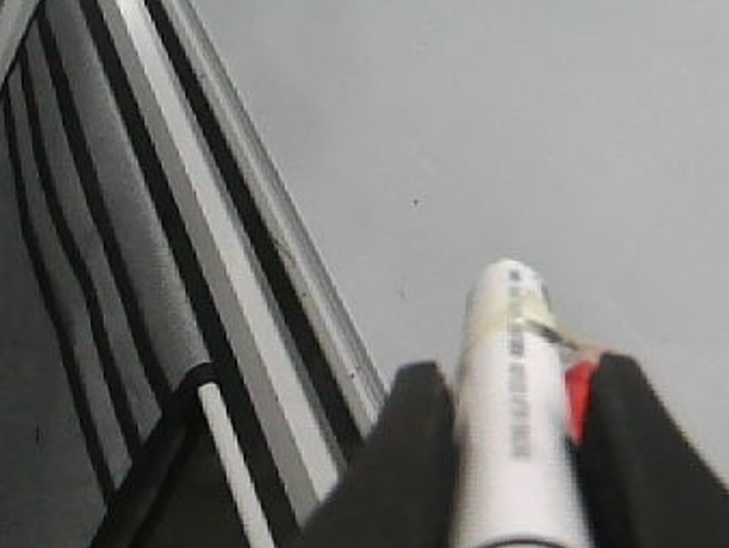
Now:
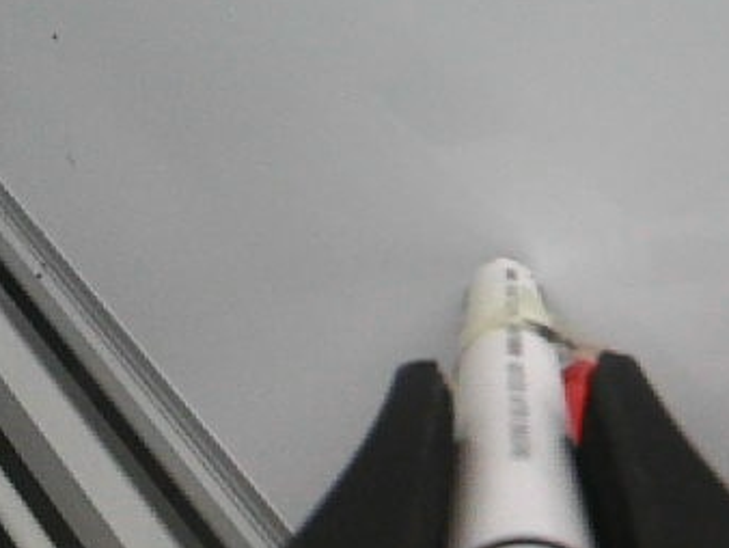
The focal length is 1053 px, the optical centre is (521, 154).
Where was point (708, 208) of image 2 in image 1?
out of view
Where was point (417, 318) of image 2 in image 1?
hidden
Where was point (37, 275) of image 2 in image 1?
[351, 374]
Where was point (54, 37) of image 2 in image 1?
[417, 203]
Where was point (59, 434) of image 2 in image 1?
hidden
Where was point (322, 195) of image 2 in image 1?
hidden
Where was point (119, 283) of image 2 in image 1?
hidden
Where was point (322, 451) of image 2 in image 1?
out of view
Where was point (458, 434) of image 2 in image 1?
on the gripper
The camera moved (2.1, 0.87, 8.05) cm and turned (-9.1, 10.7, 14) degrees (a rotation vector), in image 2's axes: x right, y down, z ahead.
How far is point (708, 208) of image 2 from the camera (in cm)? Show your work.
Match in image 1: out of view, so can't triangulate
Depth by eye ≈ 19.5 cm
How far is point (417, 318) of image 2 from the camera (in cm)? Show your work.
Match in image 1: hidden, so can't triangulate
Depth by eye ≈ 24.2 cm
